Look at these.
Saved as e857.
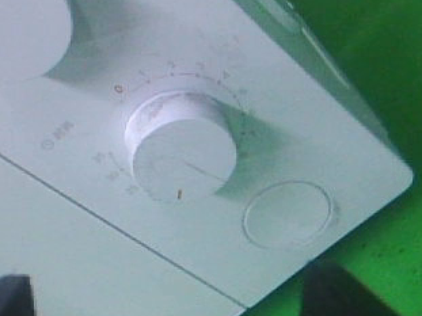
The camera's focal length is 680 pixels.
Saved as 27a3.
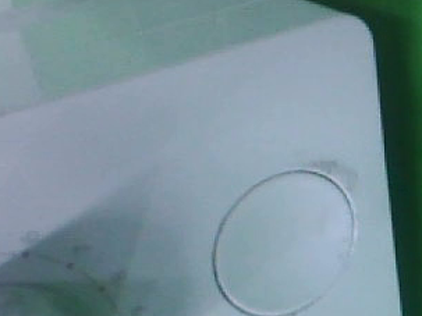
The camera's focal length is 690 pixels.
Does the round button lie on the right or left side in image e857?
right
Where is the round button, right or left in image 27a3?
right
